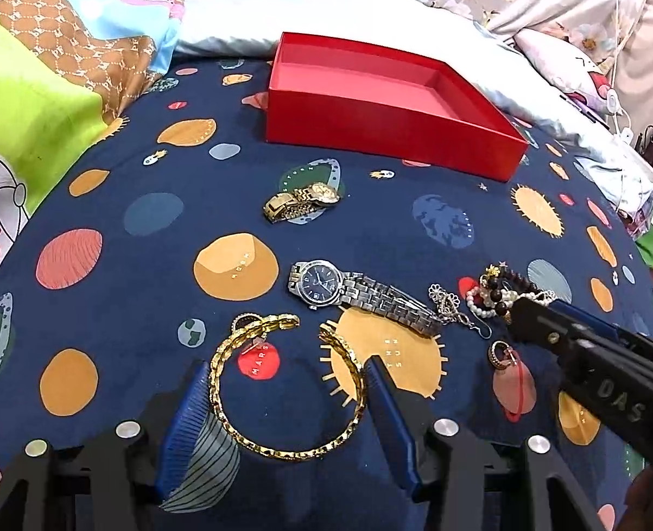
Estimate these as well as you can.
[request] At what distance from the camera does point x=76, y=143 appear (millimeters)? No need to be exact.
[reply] The depth is 222 millimeters.
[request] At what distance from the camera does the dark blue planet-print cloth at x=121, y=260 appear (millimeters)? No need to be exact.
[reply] The depth is 164 millimeters.
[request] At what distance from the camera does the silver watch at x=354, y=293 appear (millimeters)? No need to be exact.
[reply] The depth is 175 millimeters.
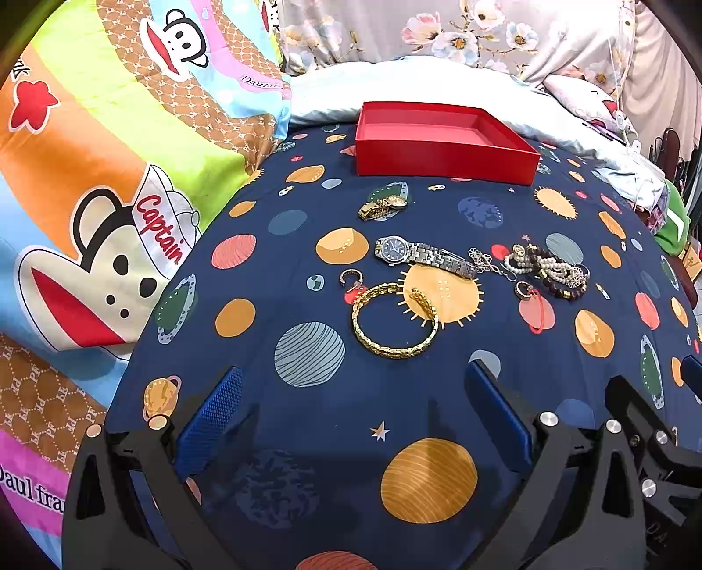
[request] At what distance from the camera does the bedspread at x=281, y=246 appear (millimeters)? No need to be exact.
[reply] The depth is 242 millimeters.
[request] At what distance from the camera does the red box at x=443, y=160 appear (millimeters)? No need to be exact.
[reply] The depth is 285 millimeters.
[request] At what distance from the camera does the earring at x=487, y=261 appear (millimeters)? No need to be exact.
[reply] The depth is 210 millimeters.
